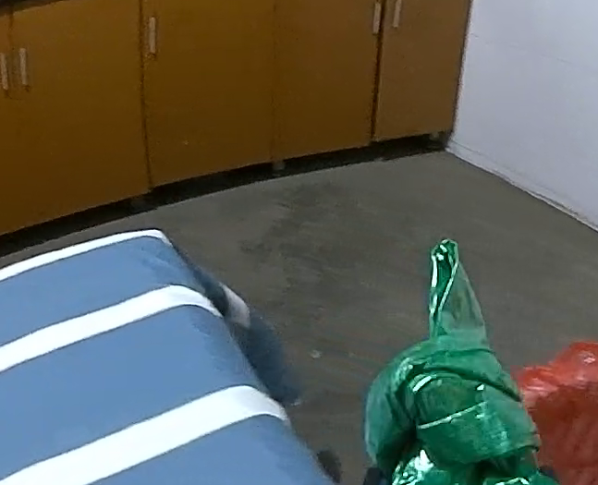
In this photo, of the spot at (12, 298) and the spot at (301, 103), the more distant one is the spot at (301, 103).
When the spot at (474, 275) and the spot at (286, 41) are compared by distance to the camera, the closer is the spot at (474, 275).
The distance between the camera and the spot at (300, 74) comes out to 5.8 ft.
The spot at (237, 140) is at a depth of 5.8 ft.
